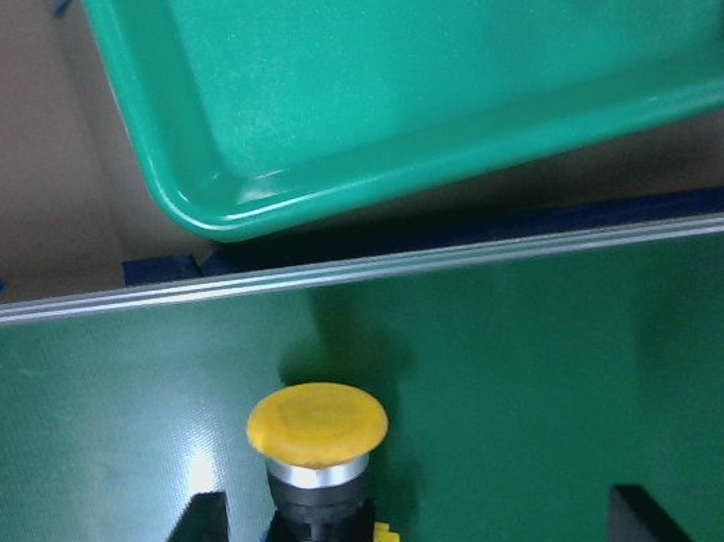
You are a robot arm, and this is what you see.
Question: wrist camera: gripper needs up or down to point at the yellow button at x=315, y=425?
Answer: up

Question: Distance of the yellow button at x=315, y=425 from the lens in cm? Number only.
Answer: 17.2

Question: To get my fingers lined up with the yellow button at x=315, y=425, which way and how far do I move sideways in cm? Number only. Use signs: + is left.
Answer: +2.6

